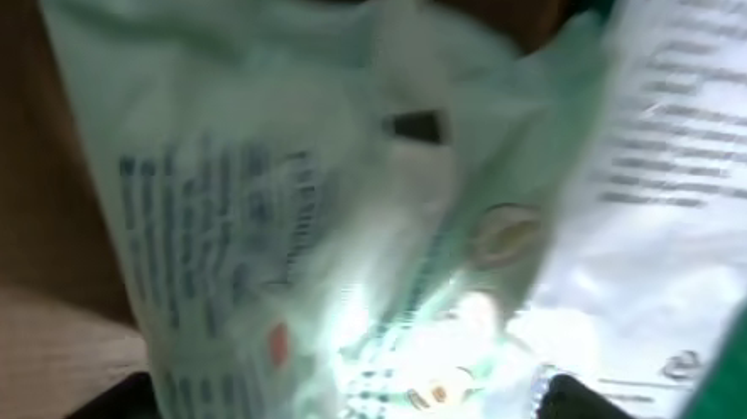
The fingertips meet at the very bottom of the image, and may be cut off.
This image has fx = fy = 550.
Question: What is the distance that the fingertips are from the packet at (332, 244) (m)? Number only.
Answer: 0.034

